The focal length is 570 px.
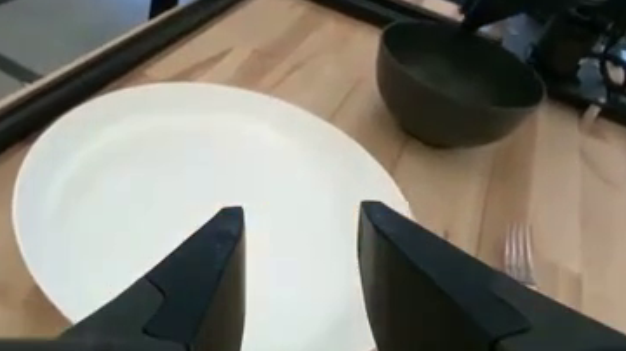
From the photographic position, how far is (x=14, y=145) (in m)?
0.36

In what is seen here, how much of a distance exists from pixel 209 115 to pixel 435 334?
0.38 metres

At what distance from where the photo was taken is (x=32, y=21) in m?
1.91

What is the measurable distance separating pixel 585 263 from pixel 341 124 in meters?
0.22

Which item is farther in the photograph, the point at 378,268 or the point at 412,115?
the point at 412,115

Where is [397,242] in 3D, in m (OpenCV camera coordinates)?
(0.013, 0.010, 0.090)

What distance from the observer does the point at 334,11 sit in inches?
27.33

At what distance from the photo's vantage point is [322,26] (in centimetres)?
65.0

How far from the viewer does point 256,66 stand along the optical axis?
21.18 inches

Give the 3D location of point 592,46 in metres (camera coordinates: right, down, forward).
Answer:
(0.303, -0.143, 0.644)

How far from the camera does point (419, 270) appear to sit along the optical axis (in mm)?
80

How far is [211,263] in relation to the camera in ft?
0.26

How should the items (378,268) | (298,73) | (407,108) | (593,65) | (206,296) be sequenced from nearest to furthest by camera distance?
(206,296) < (378,268) < (407,108) < (298,73) < (593,65)

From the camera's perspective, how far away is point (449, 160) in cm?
51.2

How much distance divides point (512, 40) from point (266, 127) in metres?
0.40

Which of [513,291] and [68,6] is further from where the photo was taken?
[68,6]

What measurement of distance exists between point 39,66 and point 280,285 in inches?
66.58

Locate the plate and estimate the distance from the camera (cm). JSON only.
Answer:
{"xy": [164, 178], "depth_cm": 38.0}
